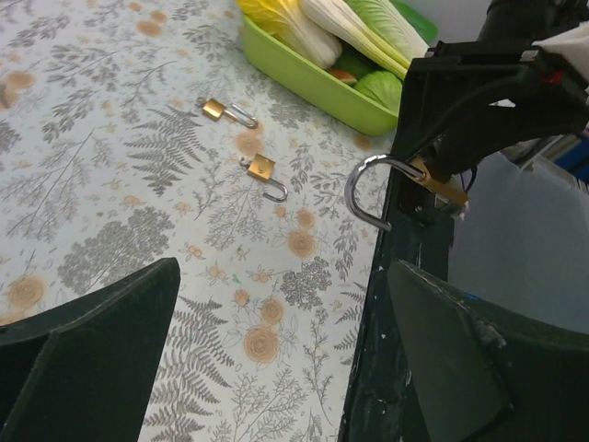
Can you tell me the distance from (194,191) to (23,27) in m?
0.334

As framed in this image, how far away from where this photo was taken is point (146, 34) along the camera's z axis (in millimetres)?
574

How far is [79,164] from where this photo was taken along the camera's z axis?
1.391 feet

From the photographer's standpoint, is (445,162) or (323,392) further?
(323,392)

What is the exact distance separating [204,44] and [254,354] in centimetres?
51.3

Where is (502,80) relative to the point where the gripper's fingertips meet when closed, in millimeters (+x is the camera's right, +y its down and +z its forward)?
(139, -110, 80)

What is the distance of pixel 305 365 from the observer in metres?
0.409

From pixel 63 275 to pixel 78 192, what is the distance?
3.95 inches

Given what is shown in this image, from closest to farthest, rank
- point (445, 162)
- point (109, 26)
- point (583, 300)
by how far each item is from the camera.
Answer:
point (445, 162)
point (109, 26)
point (583, 300)

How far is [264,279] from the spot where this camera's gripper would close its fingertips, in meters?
0.298

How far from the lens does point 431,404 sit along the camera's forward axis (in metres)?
0.107

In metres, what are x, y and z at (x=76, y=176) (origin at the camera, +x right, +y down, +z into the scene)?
(-0.245, -0.056, 0.416)

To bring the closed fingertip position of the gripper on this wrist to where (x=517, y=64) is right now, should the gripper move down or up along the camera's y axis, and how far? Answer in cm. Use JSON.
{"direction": "up", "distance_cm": 11.8}

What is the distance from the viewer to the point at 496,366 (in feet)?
0.242

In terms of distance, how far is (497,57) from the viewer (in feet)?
0.796

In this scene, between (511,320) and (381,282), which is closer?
(511,320)

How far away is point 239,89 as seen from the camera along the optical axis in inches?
23.36

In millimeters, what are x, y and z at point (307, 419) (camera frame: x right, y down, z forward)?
(22, 207, 381)

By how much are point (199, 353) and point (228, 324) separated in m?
0.044

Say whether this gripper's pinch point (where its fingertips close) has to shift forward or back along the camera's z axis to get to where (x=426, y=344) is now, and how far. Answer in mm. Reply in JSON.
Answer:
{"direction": "back", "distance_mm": 39}

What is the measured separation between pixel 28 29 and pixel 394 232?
1.976 ft

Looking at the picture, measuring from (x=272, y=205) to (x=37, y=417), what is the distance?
1.440 ft

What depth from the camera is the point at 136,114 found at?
1.609 feet

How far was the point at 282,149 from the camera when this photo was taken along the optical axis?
1.847 feet

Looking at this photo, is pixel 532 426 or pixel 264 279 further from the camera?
pixel 264 279

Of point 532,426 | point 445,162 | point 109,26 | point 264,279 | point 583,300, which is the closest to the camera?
point 532,426

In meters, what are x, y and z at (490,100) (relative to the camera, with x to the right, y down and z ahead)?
(0.137, -0.084, 0.242)
